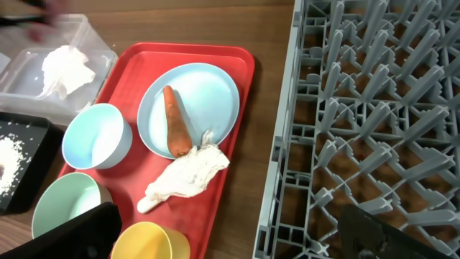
Which side is the dishwasher rack seen at (366, 139) on compared to the mint-green bowl seen at (74, 194) in the image, right or left?
right
Picture-wise, is the dishwasher rack seen at (366, 139) up or down from the mint-green bowl seen at (74, 194)?
up
